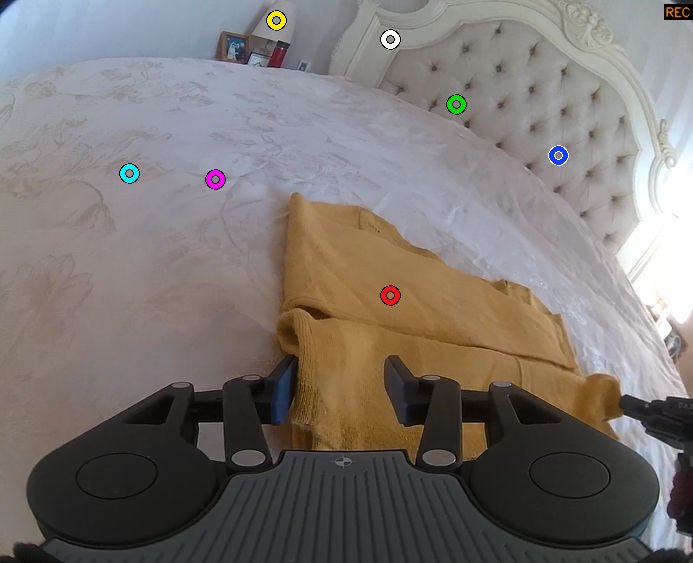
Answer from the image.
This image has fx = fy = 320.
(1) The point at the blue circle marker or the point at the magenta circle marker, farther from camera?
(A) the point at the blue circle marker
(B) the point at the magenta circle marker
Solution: (A) the point at the blue circle marker
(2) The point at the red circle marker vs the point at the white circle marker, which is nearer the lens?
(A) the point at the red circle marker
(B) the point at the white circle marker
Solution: (A) the point at the red circle marker
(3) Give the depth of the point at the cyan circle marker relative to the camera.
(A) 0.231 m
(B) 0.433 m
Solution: (A) 0.231 m
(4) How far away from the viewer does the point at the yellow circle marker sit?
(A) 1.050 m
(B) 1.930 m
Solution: (A) 1.050 m
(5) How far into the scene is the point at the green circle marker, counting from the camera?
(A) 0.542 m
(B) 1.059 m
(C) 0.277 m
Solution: (B) 1.059 m
